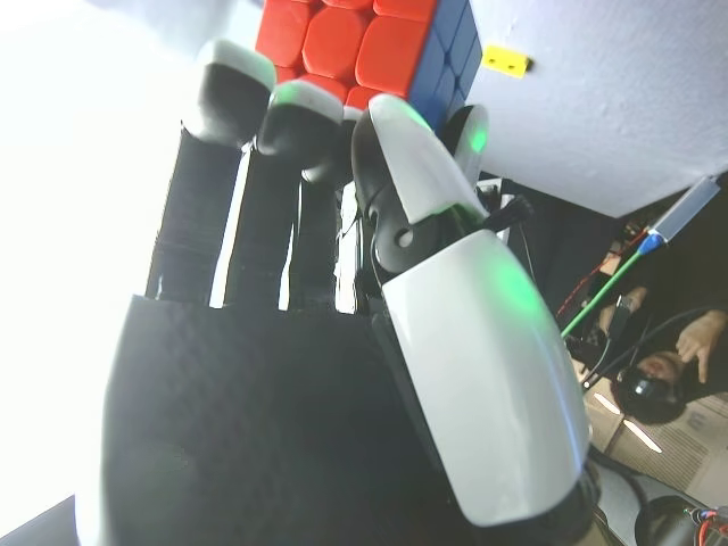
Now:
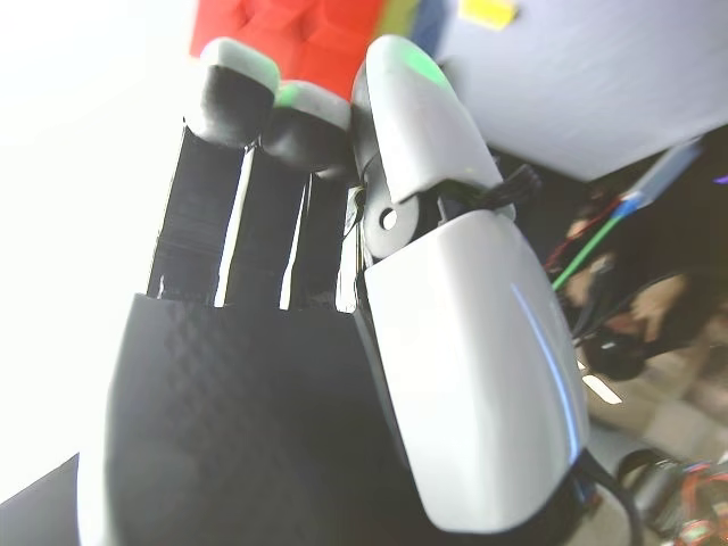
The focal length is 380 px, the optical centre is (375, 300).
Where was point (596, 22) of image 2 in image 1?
[608, 70]
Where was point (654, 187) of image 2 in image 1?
[677, 224]
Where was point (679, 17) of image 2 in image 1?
[687, 65]
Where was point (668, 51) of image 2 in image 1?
[680, 95]
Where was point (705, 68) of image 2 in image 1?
[719, 110]
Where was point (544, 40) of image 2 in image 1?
[559, 87]
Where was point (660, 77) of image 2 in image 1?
[676, 119]
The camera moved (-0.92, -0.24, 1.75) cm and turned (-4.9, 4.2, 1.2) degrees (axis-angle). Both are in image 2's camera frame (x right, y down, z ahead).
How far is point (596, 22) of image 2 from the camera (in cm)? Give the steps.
In image 1: (608, 70)
Lens distortion: too large to triangulate
Estimated depth ≈ 36.9 cm
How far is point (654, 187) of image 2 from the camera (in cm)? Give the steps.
In image 1: (677, 224)
Lens distortion: too large to triangulate
Estimated depth ≈ 51.9 cm
